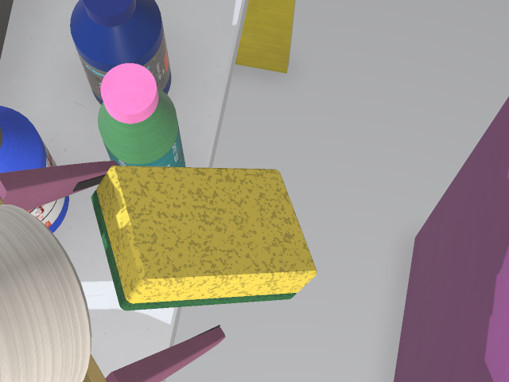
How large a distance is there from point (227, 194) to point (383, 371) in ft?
3.125

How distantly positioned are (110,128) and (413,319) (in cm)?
81.4

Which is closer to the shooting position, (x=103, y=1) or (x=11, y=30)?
(x=103, y=1)

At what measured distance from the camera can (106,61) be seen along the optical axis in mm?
592

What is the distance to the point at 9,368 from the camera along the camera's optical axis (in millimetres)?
352

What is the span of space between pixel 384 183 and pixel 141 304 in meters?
1.045

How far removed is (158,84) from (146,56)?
0.051 metres

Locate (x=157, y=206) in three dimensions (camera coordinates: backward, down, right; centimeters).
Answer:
(-44.7, 0.7, -4.5)

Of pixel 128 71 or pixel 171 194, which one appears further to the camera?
pixel 128 71

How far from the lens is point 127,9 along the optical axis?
0.565 m

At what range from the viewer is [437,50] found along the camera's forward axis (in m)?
1.519

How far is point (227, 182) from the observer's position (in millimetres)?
477

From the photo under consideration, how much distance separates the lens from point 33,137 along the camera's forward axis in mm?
567

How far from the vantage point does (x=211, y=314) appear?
1.392 meters

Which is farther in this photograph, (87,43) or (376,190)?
(376,190)

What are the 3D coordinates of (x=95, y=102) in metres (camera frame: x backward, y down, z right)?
(-0.677, -0.061, -0.111)

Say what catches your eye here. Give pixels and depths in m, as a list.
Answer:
- sponge (200, 236): 0.450 m

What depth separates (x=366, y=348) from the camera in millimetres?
1380
